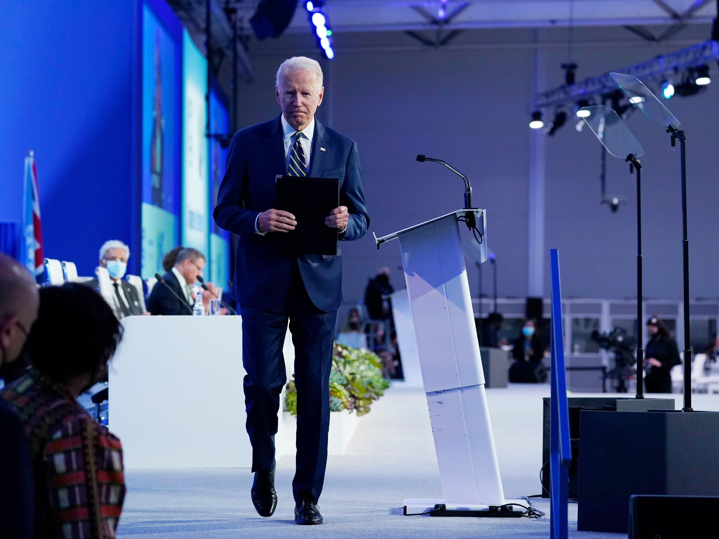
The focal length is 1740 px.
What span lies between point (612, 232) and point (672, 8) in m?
8.31

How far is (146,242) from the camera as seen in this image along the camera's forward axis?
16535 mm

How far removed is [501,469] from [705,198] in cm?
2569

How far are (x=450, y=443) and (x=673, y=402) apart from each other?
40.9 inches

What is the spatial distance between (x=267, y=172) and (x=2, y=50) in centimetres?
991

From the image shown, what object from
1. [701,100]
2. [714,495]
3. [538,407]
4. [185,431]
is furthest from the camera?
[701,100]

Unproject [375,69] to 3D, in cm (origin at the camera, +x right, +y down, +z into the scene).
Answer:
(31, -378, 3285)

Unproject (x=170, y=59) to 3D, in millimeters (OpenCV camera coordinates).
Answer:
(-2083, -2316, 19159)

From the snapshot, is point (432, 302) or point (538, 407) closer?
point (432, 302)

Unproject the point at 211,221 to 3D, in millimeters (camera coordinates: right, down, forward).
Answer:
(-2198, -711, 25846)

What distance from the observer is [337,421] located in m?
8.88

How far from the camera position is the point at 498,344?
2705cm

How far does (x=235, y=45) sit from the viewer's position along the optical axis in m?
25.0

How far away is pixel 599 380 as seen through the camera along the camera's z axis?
102ft

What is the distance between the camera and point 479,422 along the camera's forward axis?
522 centimetres

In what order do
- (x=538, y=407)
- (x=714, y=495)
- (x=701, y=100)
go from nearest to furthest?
(x=714, y=495) < (x=538, y=407) < (x=701, y=100)

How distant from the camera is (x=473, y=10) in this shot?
2626 centimetres

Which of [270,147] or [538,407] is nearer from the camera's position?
[270,147]

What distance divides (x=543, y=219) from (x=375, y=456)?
2432cm

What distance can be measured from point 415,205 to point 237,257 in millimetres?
27320

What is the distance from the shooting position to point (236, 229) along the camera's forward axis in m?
5.14

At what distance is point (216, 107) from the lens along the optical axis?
85.0 ft

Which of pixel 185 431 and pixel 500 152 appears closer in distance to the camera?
pixel 185 431
